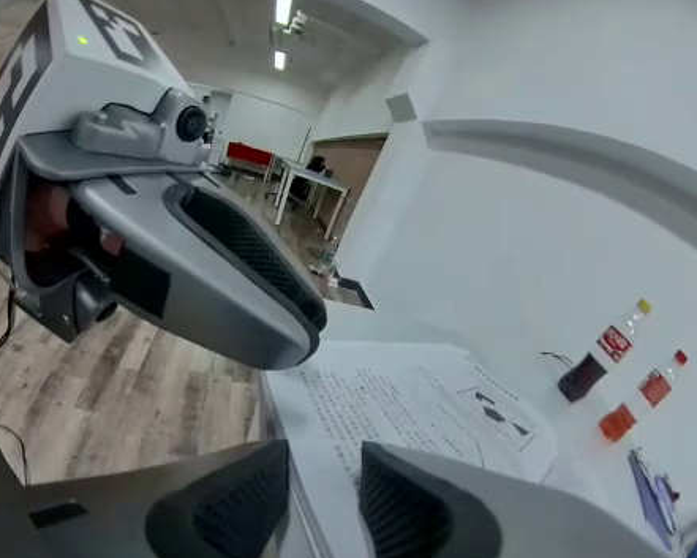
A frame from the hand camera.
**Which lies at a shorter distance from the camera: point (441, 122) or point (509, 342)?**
point (509, 342)

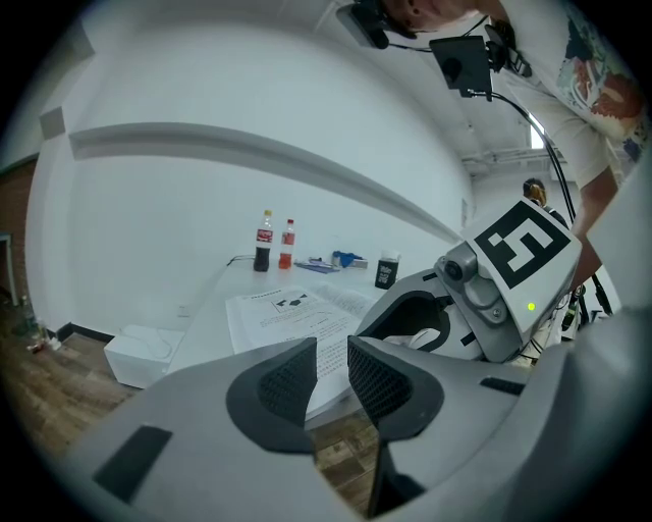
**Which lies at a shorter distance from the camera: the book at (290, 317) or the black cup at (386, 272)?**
the book

